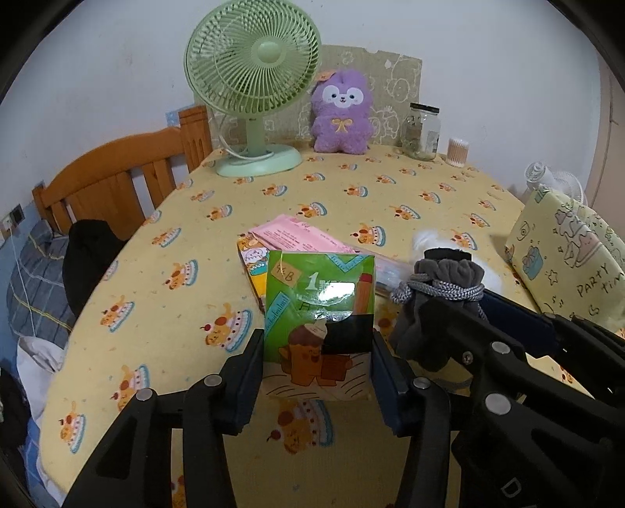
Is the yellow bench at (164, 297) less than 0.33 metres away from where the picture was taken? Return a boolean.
true
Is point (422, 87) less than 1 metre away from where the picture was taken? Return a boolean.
true
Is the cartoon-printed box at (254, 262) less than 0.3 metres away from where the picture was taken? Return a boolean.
true
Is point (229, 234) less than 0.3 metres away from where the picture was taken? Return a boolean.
true
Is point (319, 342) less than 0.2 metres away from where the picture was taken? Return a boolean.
true
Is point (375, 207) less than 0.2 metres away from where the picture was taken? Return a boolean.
false
